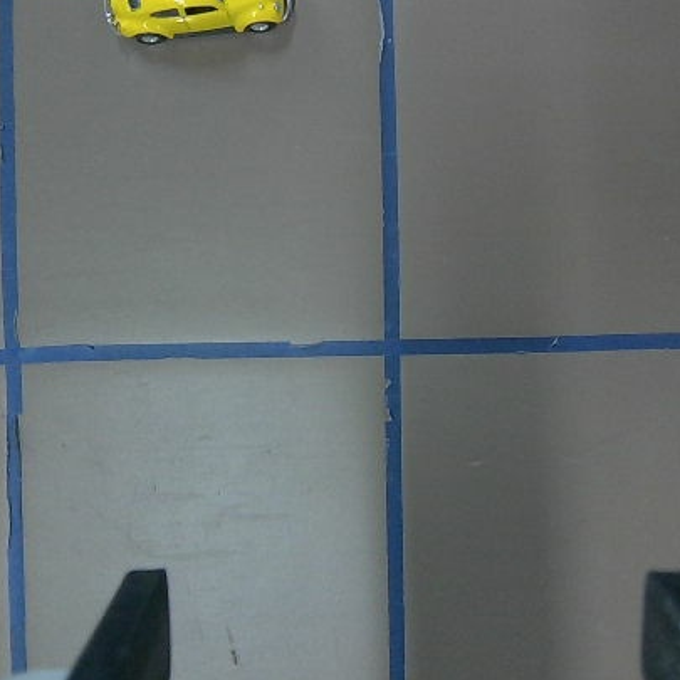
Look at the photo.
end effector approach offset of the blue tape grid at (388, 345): 0.33m
